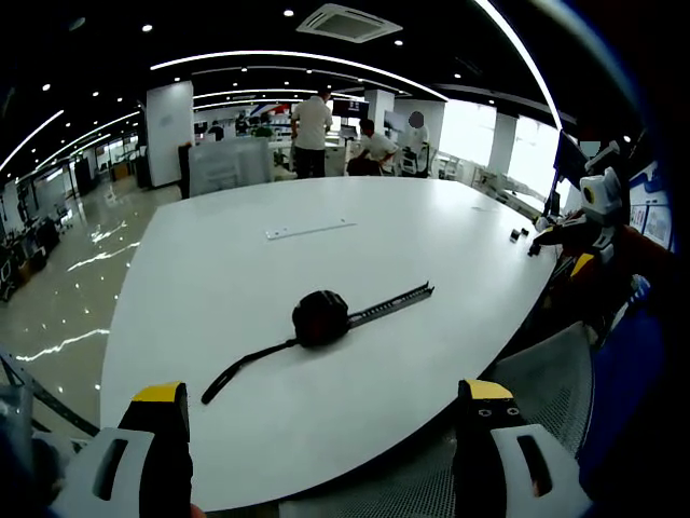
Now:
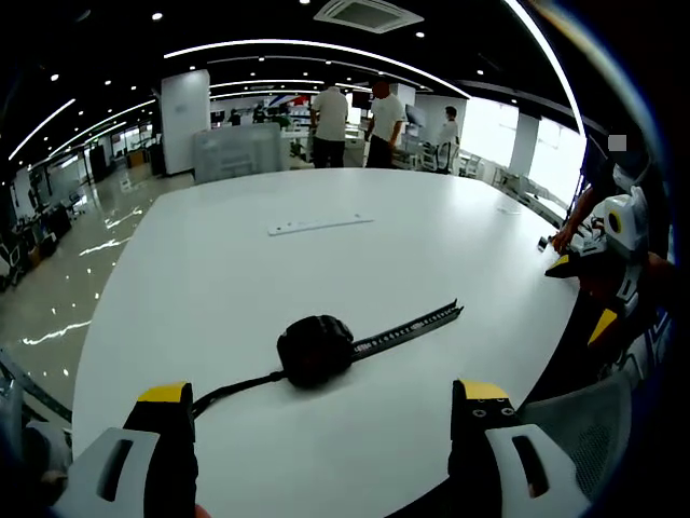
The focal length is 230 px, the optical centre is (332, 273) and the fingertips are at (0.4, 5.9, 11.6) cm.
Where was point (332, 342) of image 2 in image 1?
[335, 308]
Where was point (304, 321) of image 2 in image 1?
[312, 294]
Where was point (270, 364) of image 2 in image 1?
[284, 335]
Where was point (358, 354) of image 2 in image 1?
[352, 323]
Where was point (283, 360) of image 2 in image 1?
[296, 328]
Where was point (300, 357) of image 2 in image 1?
[310, 323]
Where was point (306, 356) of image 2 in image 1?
[315, 322]
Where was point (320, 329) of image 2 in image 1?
[325, 300]
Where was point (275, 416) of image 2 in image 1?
[290, 375]
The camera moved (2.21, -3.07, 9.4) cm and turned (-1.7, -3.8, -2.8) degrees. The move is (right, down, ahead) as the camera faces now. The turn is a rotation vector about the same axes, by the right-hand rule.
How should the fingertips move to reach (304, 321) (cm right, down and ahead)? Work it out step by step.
In image 1: (312, 294)
Lens distortion: small
Without the rotation = (312, 294) rotated by (1.7, 3.8, 2.8) degrees = (326, 286)
Parallax in y = 286 − 321 = -35 px
Pixels from centre = 286 − 273 = 13 px
Depth = (focal length × move down − pixels from centre × move ahead) / parallax = (230 × (-3.07) − 13 × 9.4) / (-35) = (-706.1 − 122.2) / (-35) = -828.3 / (-35) = 23.7 cm
Right of the camera = (x − centre x) × depth / focal length = (304 − 332) × 23.7 / 230 = -2.9 cm
Down from the camera = (y − centre y) × depth / focal length = (321 − 273) × 23.7 / 230 = 4.9 cm
Offset = (right, down, depth) − fingertips = (-2.9, 4.9, 23.7) − (0.4, 5.9, 11.6) = (-3.3, -1.0, 12.1) cm
Between the fingers? no
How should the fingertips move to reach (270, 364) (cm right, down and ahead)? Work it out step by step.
In image 1: (284, 335)
Lens distortion: too large to triangulate
Depth ≈ 27.9 cm
Right of the camera ≈ -8.2 cm
Down from the camera ≈ 12.0 cm
Offset = (right, down, depth) − fingertips = (-8.2, 12.0, 27.9) − (0.4, 5.9, 11.6) = (-8.6, 6.1, 16.3) cm
Between the fingers? no
